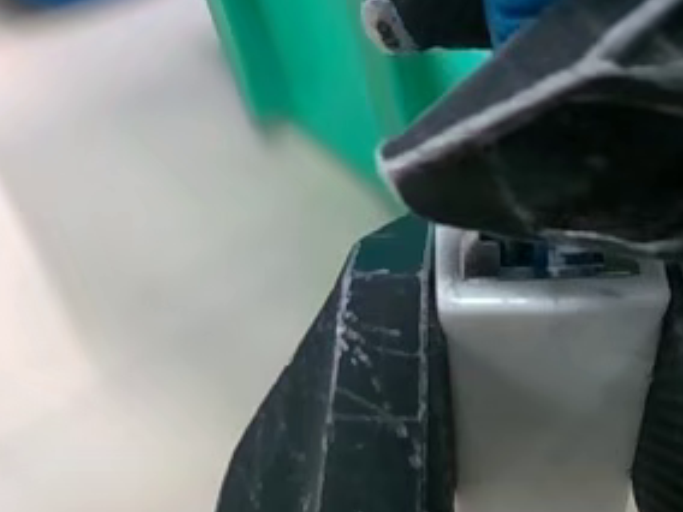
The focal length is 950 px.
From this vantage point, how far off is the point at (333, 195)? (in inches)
8.9 inches.
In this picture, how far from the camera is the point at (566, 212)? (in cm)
6.0 centimeters.
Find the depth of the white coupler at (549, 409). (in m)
0.077 meters.
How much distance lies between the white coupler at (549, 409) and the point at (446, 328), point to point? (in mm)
12 millimeters.
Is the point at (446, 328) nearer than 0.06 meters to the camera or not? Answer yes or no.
No.
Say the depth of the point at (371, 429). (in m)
0.064 meters.
